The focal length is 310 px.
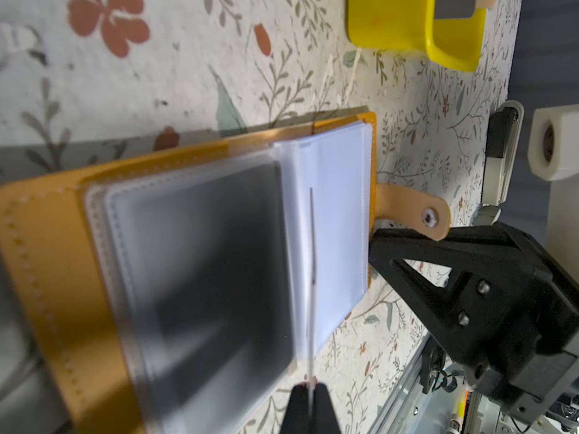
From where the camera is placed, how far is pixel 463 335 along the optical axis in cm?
16.8

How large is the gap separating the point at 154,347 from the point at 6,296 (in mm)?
33

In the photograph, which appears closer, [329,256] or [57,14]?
[57,14]

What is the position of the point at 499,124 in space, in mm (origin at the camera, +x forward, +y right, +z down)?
(443, 309, -127)

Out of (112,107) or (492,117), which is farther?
(492,117)

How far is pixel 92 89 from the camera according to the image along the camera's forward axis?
0.243ft

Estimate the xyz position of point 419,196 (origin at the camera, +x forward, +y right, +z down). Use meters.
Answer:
(0.164, 0.070, -0.010)

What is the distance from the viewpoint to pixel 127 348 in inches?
3.12

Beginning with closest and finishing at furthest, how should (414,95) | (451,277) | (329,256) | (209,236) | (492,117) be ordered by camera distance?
(209,236), (329,256), (451,277), (414,95), (492,117)

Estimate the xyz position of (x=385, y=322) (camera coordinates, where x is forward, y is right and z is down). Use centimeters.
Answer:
(25.3, 8.1, 8.2)

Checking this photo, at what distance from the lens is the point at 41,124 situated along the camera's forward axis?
0.224ft

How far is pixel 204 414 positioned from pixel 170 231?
2.35 inches

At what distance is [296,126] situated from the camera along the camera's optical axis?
12.6 centimetres

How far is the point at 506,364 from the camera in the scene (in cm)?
15.0

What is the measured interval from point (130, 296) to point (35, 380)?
0.088ft

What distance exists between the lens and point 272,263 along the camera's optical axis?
116 millimetres

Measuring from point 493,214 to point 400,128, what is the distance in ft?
1.25

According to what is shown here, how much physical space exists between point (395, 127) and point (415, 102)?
36 millimetres

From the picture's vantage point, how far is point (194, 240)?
0.09m

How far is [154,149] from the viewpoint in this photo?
0.285 ft

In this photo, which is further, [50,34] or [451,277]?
[451,277]

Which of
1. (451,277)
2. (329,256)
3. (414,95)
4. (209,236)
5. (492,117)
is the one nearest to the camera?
(209,236)

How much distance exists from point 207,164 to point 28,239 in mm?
42
